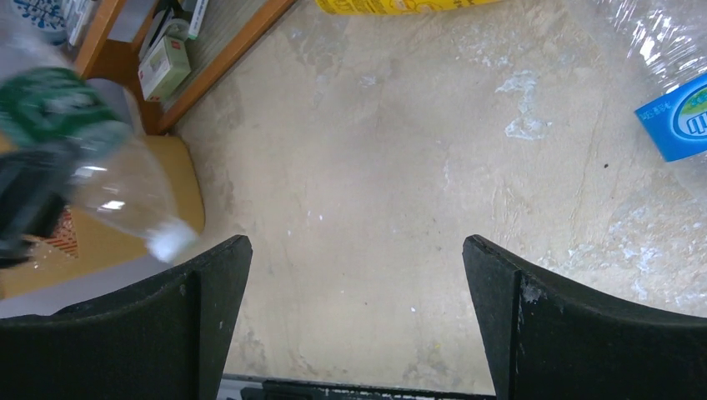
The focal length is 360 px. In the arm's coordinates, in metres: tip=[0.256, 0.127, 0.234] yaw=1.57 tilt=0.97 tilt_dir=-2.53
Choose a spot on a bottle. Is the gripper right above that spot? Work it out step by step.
Bottle: pixel (55, 108)
Where the gripper would land: (519, 191)
Offset right in the image ~ -0.238 m
Offset up in the image ~ 0.068 m
Image right, in the arm's axes = (cos(yaw), sin(yaw)) = (cos(1.57), sin(1.57)) = (0.001, 1.000)
Image up, in the arm's axes = (-sin(yaw), cos(yaw)) = (-1.000, 0.001)
Move = offset right * image right + offset up * image up = -0.238 * (0.001, 1.000) + 0.068 * (-1.000, 0.001) = (-0.068, -0.238) m
Goal = tip + move = (0.256, 0.127) + (-0.068, -0.238) = (0.188, -0.111) m
Distance to move = sqrt((-0.068)**2 + (-0.238)**2) = 0.248 m
Lined up (within 0.02 m)? 0.248 >= 0.02, so no
